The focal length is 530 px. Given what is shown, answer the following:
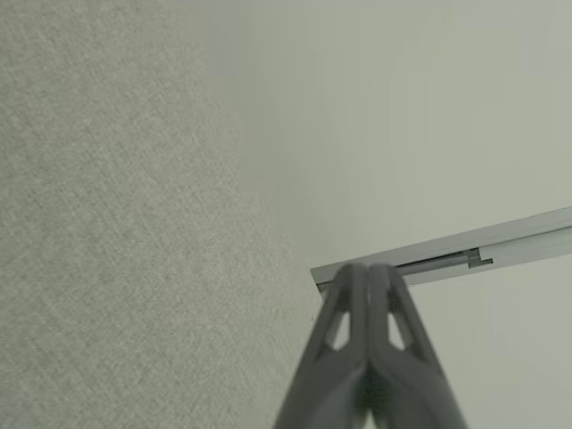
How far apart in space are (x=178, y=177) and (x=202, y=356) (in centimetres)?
9.5

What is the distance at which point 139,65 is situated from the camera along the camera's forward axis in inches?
11.66

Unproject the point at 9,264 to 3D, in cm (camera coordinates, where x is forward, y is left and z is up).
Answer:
(19.3, 9.1, -1.7)

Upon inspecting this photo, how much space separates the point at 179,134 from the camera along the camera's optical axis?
12.28 inches

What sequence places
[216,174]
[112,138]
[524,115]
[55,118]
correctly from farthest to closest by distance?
[524,115]
[216,174]
[112,138]
[55,118]

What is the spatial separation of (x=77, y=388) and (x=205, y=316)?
8.6 centimetres

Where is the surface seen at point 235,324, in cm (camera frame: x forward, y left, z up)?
(30.1, 2.7, -6.2)

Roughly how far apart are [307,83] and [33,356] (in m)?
0.492

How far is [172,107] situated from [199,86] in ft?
0.157

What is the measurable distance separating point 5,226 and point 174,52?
0.587 ft

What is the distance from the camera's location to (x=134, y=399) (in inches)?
8.69

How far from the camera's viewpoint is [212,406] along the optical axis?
26.1cm

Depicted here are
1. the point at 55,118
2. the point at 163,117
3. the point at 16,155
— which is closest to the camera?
the point at 16,155

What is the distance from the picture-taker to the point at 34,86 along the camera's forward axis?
22.6 centimetres

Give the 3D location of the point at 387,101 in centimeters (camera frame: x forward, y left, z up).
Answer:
(60.7, -11.6, 13.0)

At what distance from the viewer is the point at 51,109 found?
0.231 meters

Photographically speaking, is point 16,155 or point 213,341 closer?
point 16,155

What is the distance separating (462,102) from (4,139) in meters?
0.487

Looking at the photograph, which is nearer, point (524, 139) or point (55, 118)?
point (55, 118)

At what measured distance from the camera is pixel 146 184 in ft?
0.881

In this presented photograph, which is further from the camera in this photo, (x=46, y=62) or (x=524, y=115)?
(x=524, y=115)

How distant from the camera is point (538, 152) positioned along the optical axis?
57.5 centimetres

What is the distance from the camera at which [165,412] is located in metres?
0.232
